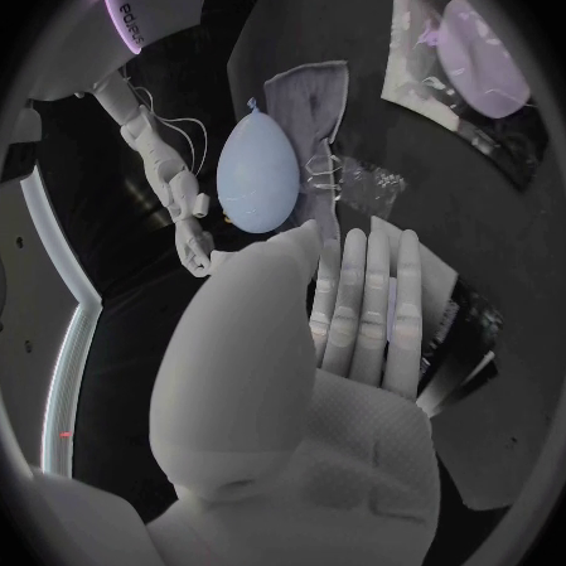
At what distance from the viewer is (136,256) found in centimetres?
104.9

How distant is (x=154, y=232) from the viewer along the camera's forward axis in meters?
1.027

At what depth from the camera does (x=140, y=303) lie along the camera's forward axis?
37.46 inches

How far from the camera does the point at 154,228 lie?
3.316 ft

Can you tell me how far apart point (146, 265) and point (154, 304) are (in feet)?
1.340

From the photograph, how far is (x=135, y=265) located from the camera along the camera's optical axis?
42.40 inches

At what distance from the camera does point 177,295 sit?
0.930 meters

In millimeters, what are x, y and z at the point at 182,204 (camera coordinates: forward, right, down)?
(350, -239, -149)

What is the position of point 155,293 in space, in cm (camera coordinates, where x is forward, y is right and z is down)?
(97.7, -86.6, 5.3)

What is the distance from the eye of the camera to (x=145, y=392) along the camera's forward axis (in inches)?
23.82

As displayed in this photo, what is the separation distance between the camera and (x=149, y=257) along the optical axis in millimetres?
1106

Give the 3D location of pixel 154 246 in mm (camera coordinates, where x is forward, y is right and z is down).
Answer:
(1080, -979, -225)

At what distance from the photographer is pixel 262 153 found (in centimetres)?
26.7
